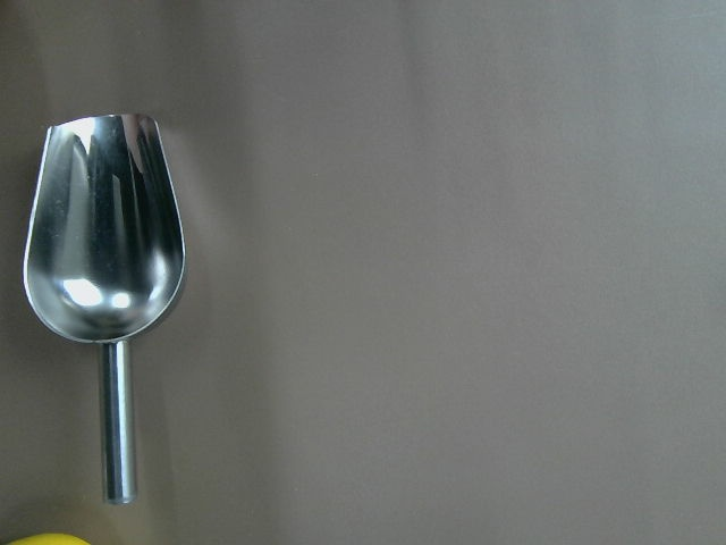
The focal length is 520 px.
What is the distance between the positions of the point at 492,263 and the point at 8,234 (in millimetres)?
325

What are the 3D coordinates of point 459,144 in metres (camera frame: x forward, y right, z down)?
(0.346, 0.063, -0.083)

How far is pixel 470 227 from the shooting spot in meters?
0.349

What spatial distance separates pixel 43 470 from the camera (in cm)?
36.0

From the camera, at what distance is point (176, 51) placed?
0.343 m

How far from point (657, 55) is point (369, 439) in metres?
0.318

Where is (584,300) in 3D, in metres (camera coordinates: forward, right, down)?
(0.352, 0.148, 0.020)

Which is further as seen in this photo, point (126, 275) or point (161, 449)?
point (161, 449)

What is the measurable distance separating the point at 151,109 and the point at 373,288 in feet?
0.619

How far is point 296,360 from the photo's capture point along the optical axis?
355 mm

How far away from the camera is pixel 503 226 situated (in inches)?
13.74

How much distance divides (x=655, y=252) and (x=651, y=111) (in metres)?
0.093

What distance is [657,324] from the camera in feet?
1.156

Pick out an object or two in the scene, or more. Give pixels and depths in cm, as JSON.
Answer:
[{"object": "steel scoop", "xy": [106, 227], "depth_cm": 32.6}]

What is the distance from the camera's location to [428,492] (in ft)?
1.181

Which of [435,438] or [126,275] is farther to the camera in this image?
[435,438]

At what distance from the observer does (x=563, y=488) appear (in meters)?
0.360
